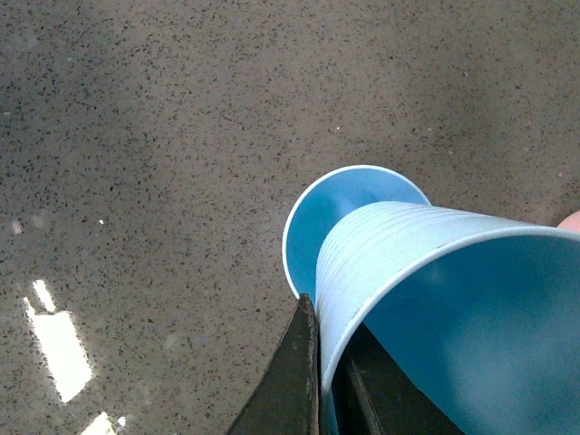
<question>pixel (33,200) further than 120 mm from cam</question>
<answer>Yes</answer>
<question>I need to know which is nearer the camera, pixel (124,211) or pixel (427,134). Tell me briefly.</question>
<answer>Pretty sure it's pixel (124,211).</answer>
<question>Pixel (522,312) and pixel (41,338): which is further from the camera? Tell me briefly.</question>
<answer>I think pixel (41,338).</answer>
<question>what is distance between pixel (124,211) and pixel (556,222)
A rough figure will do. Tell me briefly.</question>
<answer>Roughly 313 mm in a straight line.</answer>
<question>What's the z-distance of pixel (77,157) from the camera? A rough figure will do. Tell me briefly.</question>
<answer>Estimated at 219 mm.</answer>
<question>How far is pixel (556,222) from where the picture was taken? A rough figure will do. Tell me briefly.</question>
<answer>Pixel (556,222) sits about 276 mm away.</answer>
